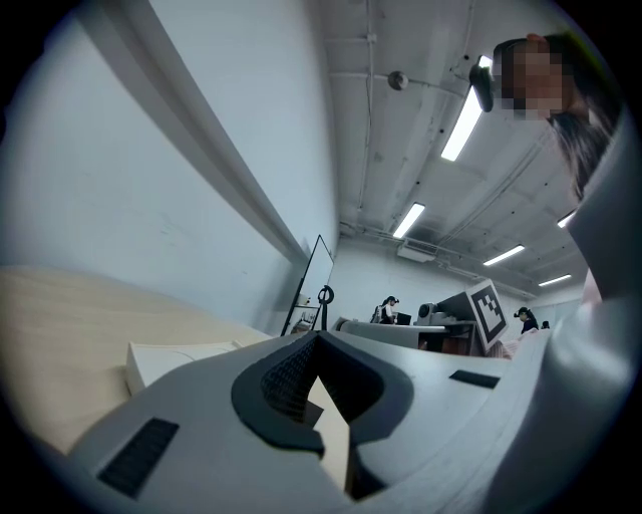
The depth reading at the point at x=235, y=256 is 1.0 m.
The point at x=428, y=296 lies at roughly 3.6 m from the camera.
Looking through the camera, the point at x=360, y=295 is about 3.9 m away.
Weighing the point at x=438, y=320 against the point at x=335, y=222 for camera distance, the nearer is the point at x=438, y=320.
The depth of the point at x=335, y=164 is 2.2 m.
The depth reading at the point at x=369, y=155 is 2.1 m.
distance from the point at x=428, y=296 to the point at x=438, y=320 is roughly 4.7 m
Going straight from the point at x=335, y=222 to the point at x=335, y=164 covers 1.4 m.
